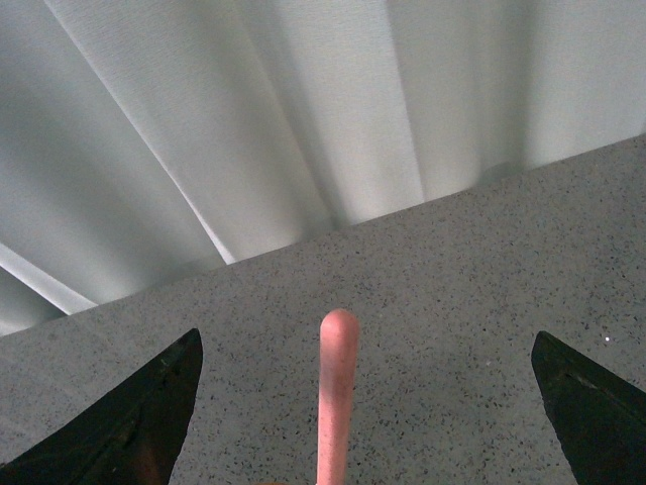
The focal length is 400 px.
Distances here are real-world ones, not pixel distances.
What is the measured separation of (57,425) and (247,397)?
0.628 feet

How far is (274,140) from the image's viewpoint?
0.360 meters

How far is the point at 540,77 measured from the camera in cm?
34.5

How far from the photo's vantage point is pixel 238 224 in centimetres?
39.9

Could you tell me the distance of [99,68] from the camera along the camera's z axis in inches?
10.59

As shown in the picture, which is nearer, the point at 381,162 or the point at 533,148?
the point at 381,162

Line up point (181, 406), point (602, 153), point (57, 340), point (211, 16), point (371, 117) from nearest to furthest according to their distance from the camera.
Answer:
point (181, 406)
point (211, 16)
point (371, 117)
point (602, 153)
point (57, 340)

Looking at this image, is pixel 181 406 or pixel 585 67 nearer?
pixel 181 406

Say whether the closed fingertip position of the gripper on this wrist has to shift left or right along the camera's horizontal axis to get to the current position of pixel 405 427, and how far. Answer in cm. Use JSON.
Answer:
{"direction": "right", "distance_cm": 4.8}

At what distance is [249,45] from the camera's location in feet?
1.006

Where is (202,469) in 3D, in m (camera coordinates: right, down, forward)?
(-0.089, 0.164, 0.295)

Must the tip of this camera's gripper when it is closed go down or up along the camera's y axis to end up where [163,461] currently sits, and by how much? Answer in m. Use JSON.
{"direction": "down", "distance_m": 0.021}

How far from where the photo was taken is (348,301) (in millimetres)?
355

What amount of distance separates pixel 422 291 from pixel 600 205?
17.1 centimetres

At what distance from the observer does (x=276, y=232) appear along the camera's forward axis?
16.51 inches

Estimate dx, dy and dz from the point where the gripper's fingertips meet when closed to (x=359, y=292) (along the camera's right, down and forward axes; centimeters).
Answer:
(2.5, 1.8, 25.8)

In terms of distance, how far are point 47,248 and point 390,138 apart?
0.339 m

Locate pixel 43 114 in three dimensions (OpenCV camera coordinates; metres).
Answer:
(-0.227, -0.108, 0.324)

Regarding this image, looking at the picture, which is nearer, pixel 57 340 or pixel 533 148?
pixel 533 148

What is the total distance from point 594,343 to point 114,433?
0.303 meters

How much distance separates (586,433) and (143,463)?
0.283ft

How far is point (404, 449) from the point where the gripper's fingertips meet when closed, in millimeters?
202

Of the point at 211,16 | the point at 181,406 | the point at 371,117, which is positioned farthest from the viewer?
the point at 371,117

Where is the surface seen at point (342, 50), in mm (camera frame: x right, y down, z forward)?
(14, -143, 289)

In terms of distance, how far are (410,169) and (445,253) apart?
8.3cm

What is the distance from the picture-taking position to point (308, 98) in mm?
331

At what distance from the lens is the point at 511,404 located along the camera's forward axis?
0.859 ft
